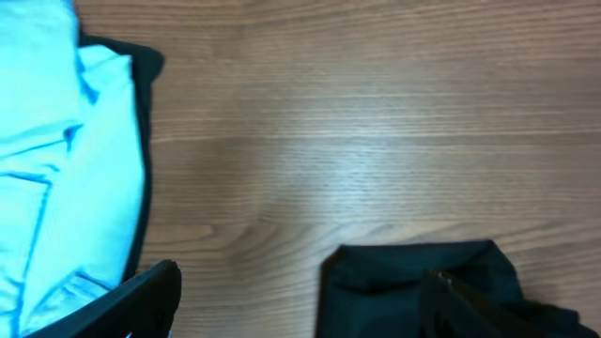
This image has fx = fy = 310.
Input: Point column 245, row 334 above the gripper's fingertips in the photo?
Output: No.
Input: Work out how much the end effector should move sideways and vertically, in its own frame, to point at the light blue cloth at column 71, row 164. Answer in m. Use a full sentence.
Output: The in-plane displacement from the gripper axis to the light blue cloth at column 71, row 164 amounts to 0.215 meters to the left and 0.048 meters down.
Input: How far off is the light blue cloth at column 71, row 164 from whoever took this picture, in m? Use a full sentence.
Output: In this image, the depth of the light blue cloth at column 71, row 164 is roughly 0.283 meters.
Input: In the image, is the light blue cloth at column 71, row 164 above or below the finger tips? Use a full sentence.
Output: The light blue cloth at column 71, row 164 appears above the finger tips in the image.
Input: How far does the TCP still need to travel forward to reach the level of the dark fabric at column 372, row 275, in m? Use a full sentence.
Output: The dark fabric at column 372, row 275 lies ahead of the gripper tips, along the gripper axis, by 0.162 meters.
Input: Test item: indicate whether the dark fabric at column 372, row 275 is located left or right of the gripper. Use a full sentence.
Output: To line up with the dark fabric at column 372, row 275, the gripper must shift right.
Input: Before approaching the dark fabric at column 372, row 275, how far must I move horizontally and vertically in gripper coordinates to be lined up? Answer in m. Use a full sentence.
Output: The sideways and vertical offset from the gripper's axis to the dark fabric at column 372, row 275 is 0.073 meters to the right and 0.163 meters down.
